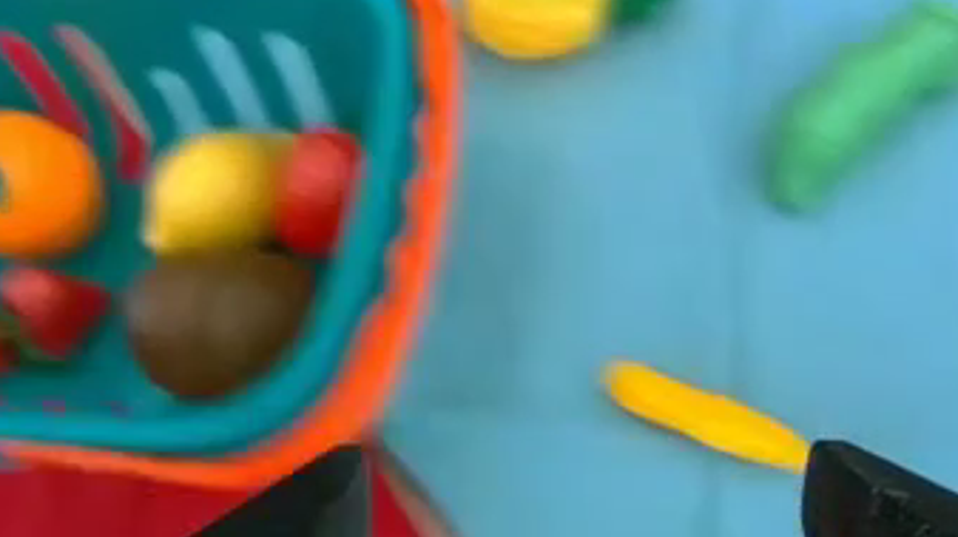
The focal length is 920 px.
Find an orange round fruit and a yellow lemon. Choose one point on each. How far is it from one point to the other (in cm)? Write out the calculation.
Orange round fruit: at (15, 183), depth ~ 31.1 cm
Yellow lemon: at (206, 186), depth ~ 30.4 cm
Offset in the image plane ~ 6.7 cm
Depth offset = 31.1 - 30.4 = 0.7 cm
Total distance = sqrt(offset in the image plane**2 + depth offset**2) = sqrt(6.7**2 + 0.7**2) = 6.7 cm
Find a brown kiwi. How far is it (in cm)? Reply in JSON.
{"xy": [217, 319], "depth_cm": 27.7}
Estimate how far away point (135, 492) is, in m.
0.304
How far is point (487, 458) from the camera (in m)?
0.292
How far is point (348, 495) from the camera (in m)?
0.092
